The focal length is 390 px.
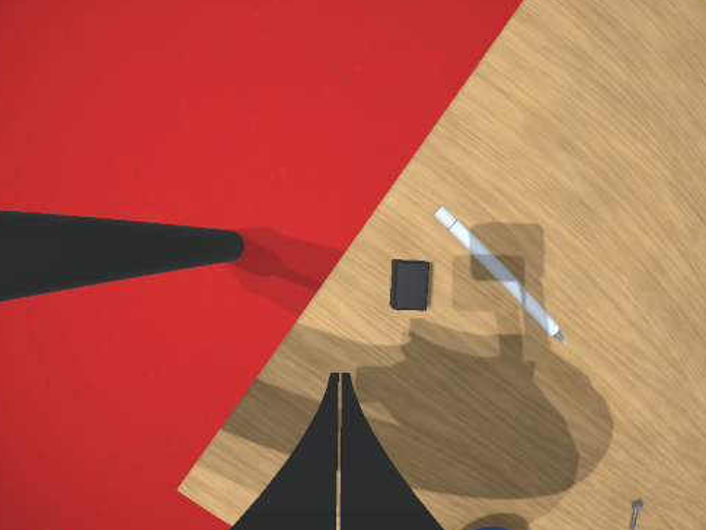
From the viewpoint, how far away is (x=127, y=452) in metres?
1.110

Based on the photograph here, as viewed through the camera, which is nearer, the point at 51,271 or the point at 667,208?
the point at 667,208

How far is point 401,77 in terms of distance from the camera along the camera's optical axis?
1055mm

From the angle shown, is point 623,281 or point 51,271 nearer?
point 623,281

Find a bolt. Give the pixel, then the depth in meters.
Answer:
[635,507], 0.253 meters

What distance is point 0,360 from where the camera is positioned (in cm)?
108.7

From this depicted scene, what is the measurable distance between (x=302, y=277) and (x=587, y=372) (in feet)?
2.922

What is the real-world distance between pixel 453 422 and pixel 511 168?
0.583 feet

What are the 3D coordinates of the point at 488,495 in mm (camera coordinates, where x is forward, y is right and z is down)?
(257, 108, 178)

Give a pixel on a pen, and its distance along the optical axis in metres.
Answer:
(498, 271), 0.238 metres

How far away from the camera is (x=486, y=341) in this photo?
0.821 ft

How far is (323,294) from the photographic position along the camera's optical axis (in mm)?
247

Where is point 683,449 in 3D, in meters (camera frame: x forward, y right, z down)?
(0.260, 0.328, 0.176)

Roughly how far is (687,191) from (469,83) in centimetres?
21.4

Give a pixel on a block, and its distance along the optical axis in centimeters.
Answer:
(409,284), 22.5 centimeters

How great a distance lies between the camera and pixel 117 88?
104.2cm

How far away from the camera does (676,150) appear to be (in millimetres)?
244

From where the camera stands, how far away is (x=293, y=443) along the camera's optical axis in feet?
0.829

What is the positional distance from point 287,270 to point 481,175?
88.2 cm
